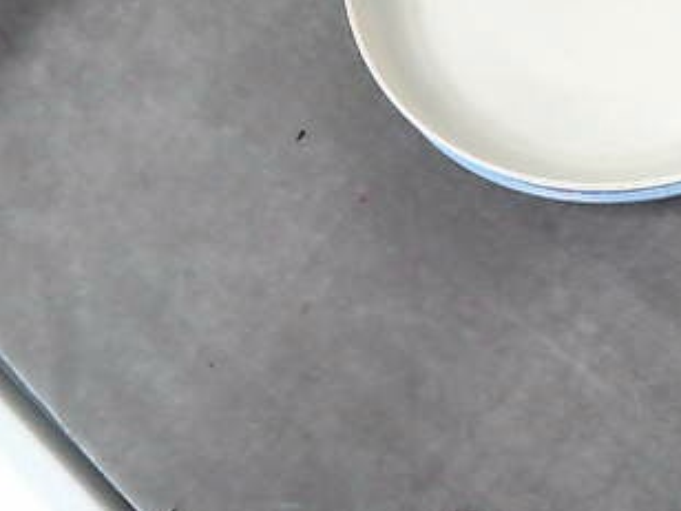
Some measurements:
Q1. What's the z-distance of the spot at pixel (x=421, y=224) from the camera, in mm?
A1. 373 mm

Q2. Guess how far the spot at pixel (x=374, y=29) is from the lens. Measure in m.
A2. 0.38 m

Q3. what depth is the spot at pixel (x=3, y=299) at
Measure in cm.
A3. 45 cm

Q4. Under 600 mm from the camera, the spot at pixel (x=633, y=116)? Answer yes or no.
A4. yes

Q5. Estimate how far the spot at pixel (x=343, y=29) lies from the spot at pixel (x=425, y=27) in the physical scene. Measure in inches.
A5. 2 in

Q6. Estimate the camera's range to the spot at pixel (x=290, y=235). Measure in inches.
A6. 16 in

